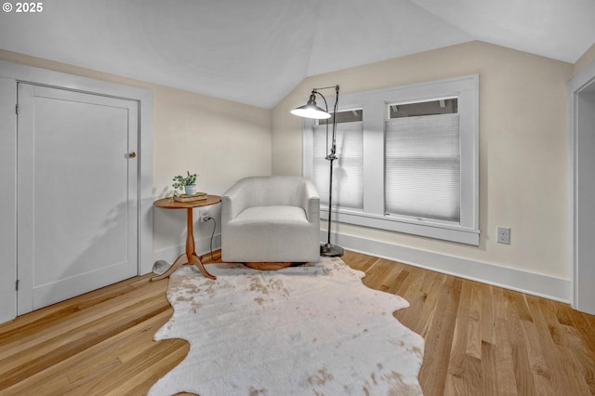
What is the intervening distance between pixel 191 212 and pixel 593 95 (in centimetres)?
303

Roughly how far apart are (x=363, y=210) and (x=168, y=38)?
238 centimetres

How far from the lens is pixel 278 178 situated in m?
3.09

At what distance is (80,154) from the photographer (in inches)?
80.0

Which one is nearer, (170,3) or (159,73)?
(170,3)

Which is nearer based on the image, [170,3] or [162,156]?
[170,3]

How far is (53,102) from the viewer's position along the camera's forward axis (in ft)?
6.18

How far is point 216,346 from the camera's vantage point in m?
1.44

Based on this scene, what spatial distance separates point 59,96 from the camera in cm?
190

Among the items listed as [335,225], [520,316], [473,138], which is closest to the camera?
[520,316]

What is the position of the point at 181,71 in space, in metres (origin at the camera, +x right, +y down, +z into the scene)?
(-1.04, -1.14, 2.42)

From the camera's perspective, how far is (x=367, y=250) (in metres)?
2.95

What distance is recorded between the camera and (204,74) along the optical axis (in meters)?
2.57

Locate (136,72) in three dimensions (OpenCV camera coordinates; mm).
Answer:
(-1342, -1040, 2246)

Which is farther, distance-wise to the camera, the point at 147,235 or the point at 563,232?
the point at 147,235

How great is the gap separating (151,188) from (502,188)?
3.01 m

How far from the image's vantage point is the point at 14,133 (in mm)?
1722

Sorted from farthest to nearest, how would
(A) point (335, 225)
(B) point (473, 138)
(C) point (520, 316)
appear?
(A) point (335, 225) → (B) point (473, 138) → (C) point (520, 316)

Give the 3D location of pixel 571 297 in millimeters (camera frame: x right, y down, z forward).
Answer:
(1952, 706, 1925)

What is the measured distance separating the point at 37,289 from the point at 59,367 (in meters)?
0.88

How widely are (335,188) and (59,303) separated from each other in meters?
2.67

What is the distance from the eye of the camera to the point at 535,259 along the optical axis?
2092 millimetres

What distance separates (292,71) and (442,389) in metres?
3.04
